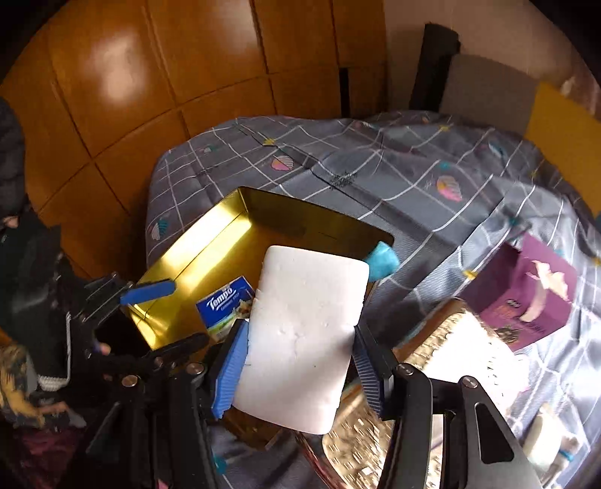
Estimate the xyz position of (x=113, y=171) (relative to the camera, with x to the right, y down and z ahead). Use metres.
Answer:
(-0.701, -0.347, 0.614)

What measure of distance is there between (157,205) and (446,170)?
0.668m

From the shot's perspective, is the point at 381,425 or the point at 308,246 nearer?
the point at 381,425

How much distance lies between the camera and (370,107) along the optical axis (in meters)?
1.050

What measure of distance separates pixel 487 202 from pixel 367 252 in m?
0.308

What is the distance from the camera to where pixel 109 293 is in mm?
164

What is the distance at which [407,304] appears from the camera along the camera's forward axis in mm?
251

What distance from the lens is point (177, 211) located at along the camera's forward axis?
1.503 feet

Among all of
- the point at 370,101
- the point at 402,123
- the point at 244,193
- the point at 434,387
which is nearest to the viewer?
the point at 434,387

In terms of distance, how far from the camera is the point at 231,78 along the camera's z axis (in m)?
0.651

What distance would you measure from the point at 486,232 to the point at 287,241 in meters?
0.351

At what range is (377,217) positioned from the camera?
0.354 m

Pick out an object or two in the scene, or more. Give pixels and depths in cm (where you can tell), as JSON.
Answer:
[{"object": "quilt", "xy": [375, 169], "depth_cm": 42.4}, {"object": "teal plush toy", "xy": [381, 259], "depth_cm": 21.0}, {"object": "purple tissue box", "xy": [526, 293]}, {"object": "white foam block", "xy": [304, 334], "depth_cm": 10.8}, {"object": "Tempo tissue pack", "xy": [222, 305], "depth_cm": 26.1}, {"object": "gold tin tray", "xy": [210, 245], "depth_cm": 37.4}]

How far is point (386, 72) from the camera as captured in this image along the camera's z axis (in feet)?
3.020

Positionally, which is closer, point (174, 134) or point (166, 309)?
point (166, 309)

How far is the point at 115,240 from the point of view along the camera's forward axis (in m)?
0.777

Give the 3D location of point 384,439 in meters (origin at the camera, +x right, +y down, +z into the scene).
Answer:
(0.053, 0.108, 0.104)

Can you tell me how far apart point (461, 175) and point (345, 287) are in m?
0.431
